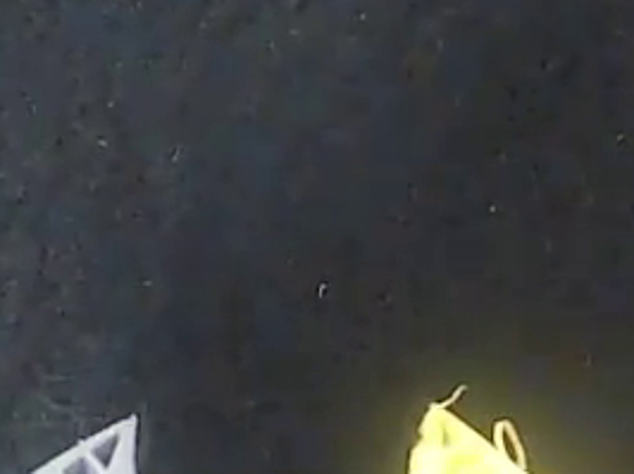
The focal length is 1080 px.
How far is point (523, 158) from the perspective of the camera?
0.16 meters

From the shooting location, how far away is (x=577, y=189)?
0.16m

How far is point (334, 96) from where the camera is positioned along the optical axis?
159mm

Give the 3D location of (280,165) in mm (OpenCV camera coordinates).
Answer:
(-5, -10, 157)

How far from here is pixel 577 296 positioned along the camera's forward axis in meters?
0.16

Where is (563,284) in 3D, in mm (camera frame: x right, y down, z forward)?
(36, 7, 160)

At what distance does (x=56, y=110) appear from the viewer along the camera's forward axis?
0.15 m

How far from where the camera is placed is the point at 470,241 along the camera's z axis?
15.9 centimetres

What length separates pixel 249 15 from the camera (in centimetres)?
15.9

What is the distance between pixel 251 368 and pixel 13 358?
0.03m

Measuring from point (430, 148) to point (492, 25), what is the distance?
0.068ft

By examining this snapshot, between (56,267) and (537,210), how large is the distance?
0.230 ft

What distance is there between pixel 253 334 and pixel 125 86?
4.0cm

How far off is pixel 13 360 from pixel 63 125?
34 mm

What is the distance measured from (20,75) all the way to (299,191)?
4.3cm

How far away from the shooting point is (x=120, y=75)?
156 millimetres

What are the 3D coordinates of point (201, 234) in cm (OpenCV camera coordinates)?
(-1.7, 0.0, 15.5)

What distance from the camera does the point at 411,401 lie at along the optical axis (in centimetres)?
15.5
